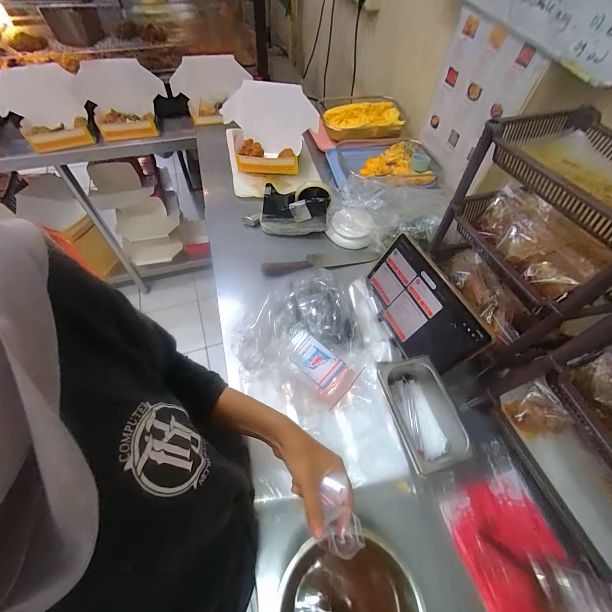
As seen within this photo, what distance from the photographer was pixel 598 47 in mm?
488

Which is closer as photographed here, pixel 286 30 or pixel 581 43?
pixel 581 43

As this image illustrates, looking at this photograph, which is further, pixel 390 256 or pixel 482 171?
pixel 482 171

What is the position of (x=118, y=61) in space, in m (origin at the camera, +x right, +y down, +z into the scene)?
(-0.651, -0.850, 1.043)

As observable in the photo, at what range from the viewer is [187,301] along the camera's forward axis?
1.80m

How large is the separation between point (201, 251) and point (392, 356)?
134.7cm

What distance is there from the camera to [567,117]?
471 millimetres

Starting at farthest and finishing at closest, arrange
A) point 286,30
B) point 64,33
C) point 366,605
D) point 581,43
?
1. point 286,30
2. point 64,33
3. point 581,43
4. point 366,605

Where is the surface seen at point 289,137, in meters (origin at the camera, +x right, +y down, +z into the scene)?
(-0.056, -0.589, 1.051)

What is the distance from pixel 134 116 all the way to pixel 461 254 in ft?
3.94

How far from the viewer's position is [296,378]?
53.3 cm

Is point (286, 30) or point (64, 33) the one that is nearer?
point (64, 33)

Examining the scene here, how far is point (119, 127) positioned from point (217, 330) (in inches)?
41.12

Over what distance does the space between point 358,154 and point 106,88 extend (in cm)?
94.0

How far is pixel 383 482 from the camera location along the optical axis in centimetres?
47.4

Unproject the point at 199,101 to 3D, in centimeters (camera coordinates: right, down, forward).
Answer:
(-39.7, -76.2, 112.1)

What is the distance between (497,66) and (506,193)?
0.33 meters

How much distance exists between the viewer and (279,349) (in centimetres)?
56.3

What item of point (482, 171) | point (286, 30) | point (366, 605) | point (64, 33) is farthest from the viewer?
point (286, 30)

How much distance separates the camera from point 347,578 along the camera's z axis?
41.0cm

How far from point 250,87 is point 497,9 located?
0.65 meters

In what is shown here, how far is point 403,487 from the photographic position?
47.2cm

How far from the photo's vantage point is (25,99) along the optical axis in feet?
3.54
